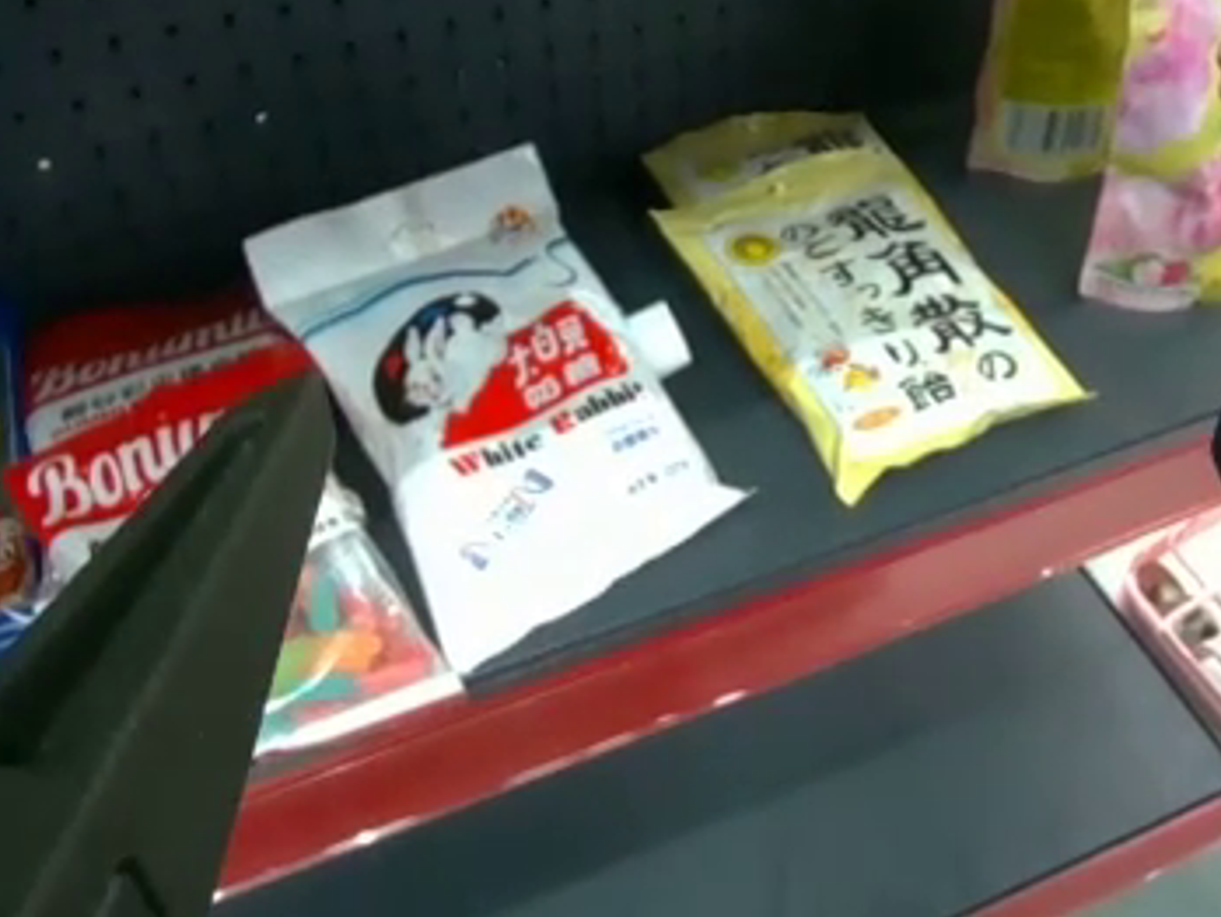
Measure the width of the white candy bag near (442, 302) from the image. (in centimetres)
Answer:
12.3 cm
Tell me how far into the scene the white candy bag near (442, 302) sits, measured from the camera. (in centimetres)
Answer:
49.5 cm
